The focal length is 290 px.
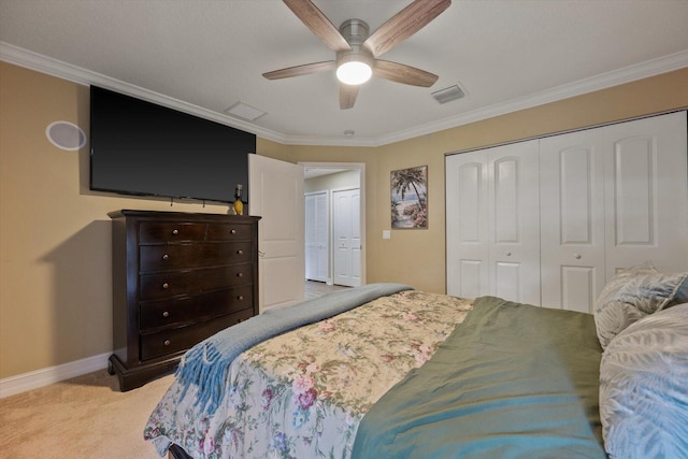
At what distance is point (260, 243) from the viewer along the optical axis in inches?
134

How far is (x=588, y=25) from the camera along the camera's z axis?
1.85m

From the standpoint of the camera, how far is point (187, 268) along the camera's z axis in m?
2.40

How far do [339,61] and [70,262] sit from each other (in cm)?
253

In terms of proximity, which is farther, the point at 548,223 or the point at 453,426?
the point at 548,223

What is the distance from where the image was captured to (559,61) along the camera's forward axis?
2250mm

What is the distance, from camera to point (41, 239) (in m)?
2.17

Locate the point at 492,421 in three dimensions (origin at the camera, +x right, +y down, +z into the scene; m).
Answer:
(0.36, 0.46, 0.70)

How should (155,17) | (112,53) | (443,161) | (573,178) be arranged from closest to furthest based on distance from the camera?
(155,17) → (112,53) → (573,178) → (443,161)

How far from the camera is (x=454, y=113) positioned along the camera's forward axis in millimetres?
3201

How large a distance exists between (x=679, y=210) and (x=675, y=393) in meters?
2.60

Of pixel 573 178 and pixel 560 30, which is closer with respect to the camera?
pixel 560 30

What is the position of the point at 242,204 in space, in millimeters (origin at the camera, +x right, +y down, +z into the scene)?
(-1138, -277, 3268)

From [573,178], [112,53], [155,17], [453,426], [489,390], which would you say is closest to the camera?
[453,426]

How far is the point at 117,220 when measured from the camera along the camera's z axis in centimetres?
231

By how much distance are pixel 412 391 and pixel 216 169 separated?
300cm

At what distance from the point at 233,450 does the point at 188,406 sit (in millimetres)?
297

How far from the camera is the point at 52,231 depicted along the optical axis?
2.21 meters

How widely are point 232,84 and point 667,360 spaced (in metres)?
2.99

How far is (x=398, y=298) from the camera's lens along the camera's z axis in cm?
196

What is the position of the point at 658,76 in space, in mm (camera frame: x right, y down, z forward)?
(2483, -1205, 2303)

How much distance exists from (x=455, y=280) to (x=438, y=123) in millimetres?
1840

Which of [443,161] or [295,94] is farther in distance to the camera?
[443,161]
